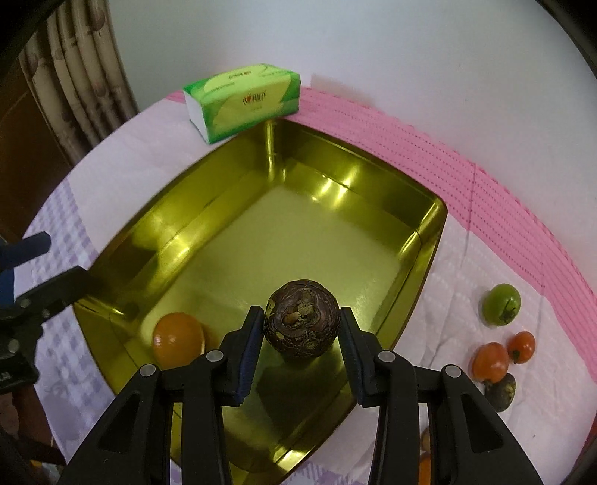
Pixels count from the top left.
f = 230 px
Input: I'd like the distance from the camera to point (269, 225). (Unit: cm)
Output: 18.8
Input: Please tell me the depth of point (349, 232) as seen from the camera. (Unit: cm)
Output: 18.7
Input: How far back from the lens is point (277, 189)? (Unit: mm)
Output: 206
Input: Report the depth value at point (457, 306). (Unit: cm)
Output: 15.8
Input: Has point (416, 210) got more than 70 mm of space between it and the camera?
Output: Yes.
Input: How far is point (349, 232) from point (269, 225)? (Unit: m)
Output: 0.066
